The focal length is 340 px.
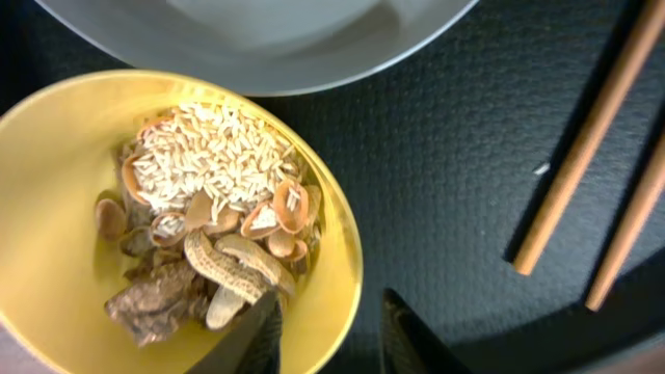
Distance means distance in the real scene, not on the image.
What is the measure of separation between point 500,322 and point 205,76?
0.181m

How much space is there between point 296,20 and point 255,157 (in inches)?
2.09

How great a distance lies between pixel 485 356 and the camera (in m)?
0.180

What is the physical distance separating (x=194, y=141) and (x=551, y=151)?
14.7cm

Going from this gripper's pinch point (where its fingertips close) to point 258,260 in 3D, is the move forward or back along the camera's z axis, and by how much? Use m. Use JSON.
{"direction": "forward", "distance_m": 0.033}

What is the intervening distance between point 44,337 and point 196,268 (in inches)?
2.01

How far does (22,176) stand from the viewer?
4.11 inches

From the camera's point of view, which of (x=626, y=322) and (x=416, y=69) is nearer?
(x=416, y=69)

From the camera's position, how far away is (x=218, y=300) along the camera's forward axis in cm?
12.9

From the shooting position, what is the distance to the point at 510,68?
132 millimetres

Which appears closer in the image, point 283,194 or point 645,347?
point 283,194

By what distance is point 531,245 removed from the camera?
0.154m

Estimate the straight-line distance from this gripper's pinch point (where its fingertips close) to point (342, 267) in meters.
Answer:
0.026

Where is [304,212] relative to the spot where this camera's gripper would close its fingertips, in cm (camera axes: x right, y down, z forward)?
(-1.0, -2.4, 3.6)

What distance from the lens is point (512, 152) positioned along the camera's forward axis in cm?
14.4

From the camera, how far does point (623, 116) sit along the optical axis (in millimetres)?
139

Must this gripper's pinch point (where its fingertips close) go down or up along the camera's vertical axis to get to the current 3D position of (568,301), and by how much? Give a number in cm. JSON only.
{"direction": "down", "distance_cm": 2.4}

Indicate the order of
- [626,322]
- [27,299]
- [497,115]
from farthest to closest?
[626,322]
[497,115]
[27,299]

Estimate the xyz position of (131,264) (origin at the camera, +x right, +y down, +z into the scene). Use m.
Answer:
(-0.084, 0.032, 0.140)

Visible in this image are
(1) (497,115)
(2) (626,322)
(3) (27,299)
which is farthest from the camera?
(2) (626,322)

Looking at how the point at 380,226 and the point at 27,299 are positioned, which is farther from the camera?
the point at 380,226

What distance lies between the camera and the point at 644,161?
0.145 meters

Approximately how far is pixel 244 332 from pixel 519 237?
5.45 inches

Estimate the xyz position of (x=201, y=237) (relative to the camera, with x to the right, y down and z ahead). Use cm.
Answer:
(-4.9, 1.8, 12.5)

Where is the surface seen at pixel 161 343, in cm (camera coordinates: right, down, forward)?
(-6.7, 6.1, 13.1)

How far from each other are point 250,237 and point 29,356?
16.3 cm

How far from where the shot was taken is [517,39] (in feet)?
0.423
